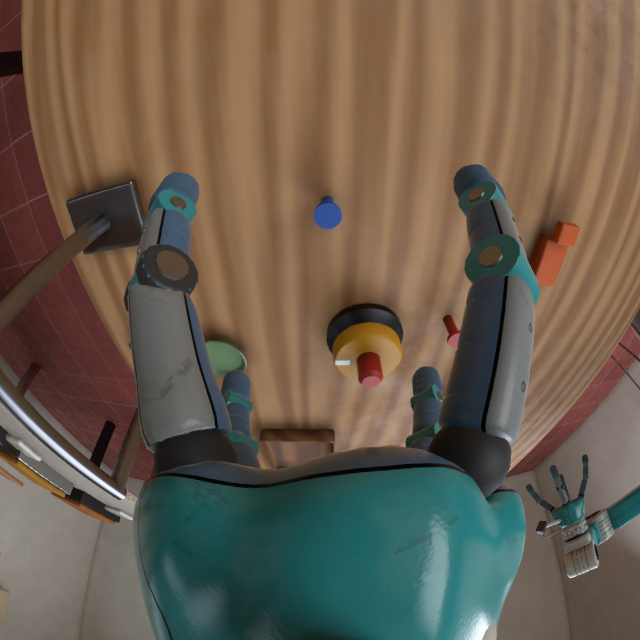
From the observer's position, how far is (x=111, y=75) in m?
0.160

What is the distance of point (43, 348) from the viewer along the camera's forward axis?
1556 mm

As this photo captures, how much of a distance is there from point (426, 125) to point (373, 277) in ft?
0.520

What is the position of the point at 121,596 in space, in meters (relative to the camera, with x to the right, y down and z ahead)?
(-2.330, 3.246, 1.894)

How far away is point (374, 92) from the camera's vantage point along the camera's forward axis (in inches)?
7.47

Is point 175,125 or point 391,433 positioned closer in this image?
point 175,125

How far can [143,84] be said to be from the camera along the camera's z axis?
0.173 metres

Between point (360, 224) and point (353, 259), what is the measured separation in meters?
0.038

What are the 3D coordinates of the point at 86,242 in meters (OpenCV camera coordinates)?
(-0.214, -0.071, 0.213)

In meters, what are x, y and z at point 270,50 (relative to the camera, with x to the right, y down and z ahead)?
(-0.039, -0.210, 0.166)

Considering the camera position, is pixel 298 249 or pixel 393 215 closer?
pixel 393 215

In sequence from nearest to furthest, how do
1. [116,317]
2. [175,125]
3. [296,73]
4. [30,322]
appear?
[296,73]
[175,125]
[116,317]
[30,322]

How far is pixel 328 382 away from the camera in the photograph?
1.358 feet

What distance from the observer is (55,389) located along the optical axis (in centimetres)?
189.8

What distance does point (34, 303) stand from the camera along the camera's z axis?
1291 mm

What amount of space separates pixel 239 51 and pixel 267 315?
0.883 feet

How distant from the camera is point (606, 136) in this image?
0.569 feet

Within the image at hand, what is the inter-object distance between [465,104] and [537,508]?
4435mm

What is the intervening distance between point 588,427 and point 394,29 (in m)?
3.714

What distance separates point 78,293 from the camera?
125.3 cm

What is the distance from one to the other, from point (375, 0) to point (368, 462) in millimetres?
285

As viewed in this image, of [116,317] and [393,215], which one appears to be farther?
[116,317]

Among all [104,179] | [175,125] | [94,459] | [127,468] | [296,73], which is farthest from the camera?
[94,459]
